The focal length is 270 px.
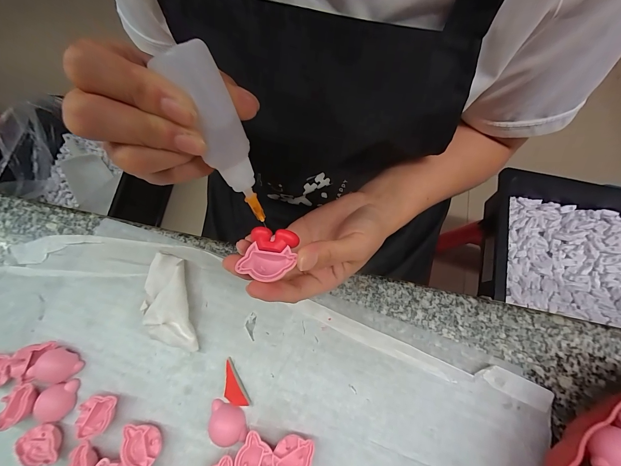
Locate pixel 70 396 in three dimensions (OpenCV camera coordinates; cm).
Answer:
(-20.3, 13.8, 22.8)

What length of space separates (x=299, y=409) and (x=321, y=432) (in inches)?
0.95

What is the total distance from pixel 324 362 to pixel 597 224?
556mm

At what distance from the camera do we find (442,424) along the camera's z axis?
0.693ft

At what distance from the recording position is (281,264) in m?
0.172

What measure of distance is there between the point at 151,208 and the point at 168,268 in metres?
0.921

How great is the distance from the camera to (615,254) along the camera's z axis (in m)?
0.447

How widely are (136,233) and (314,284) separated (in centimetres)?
20.0

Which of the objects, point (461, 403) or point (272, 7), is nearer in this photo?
point (272, 7)

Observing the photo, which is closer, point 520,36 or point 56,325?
point 520,36

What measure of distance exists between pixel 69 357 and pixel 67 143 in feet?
3.944

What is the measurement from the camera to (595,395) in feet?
0.708

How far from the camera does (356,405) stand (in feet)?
0.717

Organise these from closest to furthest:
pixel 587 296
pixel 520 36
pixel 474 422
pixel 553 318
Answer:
pixel 520 36 < pixel 474 422 < pixel 553 318 < pixel 587 296

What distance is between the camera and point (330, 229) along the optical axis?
0.736ft

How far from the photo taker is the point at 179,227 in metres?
1.064

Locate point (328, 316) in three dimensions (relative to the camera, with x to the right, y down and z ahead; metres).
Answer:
(0.016, 0.074, 0.239)

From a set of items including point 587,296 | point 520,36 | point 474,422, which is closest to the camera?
point 520,36

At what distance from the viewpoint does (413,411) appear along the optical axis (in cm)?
21.4

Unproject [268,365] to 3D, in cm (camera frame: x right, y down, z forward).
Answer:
(-3.5, 11.2, 22.8)

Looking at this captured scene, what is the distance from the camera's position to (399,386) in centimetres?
21.9

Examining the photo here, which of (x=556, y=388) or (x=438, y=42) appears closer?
(x=438, y=42)

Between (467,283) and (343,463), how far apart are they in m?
0.938
